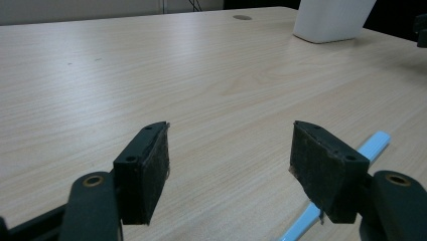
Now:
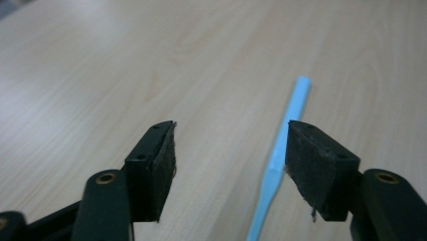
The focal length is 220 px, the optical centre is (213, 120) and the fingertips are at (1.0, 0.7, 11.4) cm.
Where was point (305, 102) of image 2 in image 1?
[377, 156]
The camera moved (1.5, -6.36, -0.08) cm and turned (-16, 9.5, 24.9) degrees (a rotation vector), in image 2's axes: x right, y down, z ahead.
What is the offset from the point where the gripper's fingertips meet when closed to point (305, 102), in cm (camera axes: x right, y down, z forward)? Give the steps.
Same point in image 1: (377, 156)
Lens distortion: small
Without the rotation = (377, 156) rotated by (16, -9.5, -24.9) degrees = (319, 35)
Parallax in y = 35 - 102 = -67 px
Pixels from centre = 35 - 120 = -85 px
Depth = (focal length · move down - pixels from centre · move ahead) / parallax = (220 · (-6.36) - (-85) · (-0.08)) / (-67) = (-1399.2 - 6.8) / (-67) = -1406 / (-67) = 21.0 cm
Right of the camera = (x - centre x) · depth / focal length = (305 - 213) · 21.0 / 220 = 8.8 cm
Down from the camera = (y - centre y) · depth / focal length = (102 - 120) · 21.0 / 220 = -1.7 cm
From the fingertips = (right, down, depth) - fingertips = (8.8, -1.7, 21.0) - (1.0, 0.7, 11.4) = (7.8, -2.4, 9.6) cm
Between the fingers? no
